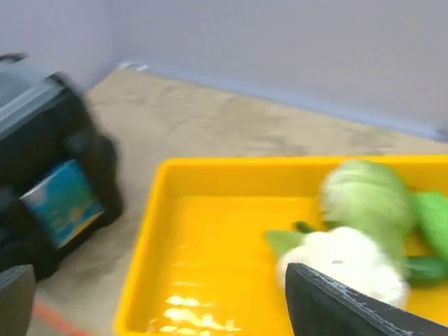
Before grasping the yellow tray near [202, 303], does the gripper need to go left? no
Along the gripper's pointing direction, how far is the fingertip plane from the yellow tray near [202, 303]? 18.2 cm
